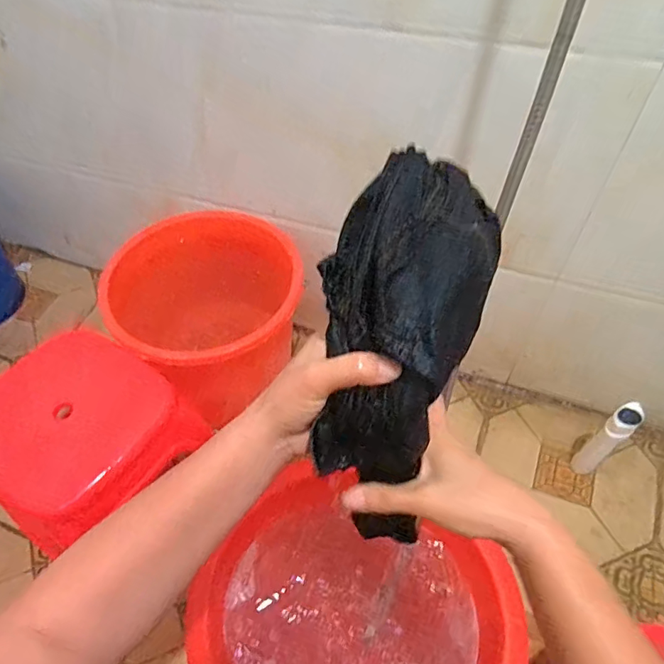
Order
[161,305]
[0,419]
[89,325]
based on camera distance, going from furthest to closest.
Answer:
[89,325], [161,305], [0,419]

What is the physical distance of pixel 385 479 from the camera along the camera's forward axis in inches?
14.58

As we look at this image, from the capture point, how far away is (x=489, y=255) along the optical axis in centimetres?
35.6

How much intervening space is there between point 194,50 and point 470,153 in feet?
1.328

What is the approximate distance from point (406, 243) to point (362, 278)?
0.034m

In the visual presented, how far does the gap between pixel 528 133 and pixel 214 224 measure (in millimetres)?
524

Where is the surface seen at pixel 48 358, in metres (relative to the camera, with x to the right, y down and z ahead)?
(-0.405, 0.043, 0.686)

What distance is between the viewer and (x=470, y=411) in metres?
0.945

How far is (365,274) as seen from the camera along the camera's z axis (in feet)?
1.077

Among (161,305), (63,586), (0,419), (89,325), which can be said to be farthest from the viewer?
(89,325)

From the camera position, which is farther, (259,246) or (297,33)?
(259,246)

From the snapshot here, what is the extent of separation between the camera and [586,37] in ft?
1.879

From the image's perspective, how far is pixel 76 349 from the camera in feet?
2.274

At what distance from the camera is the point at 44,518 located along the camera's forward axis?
22.43 inches

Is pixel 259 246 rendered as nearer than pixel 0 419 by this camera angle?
No

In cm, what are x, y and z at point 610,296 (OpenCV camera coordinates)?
(41.1, -4.3, 78.3)

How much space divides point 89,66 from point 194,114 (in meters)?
0.185

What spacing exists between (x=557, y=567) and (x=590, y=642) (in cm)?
4.3

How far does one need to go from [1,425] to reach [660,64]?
0.869 metres

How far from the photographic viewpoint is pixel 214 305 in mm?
849

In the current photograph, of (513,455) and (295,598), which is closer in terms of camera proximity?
(295,598)

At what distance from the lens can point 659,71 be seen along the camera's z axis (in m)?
0.579

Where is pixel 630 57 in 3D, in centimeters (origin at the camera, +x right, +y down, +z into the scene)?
(30.4, -27.3, 57.7)
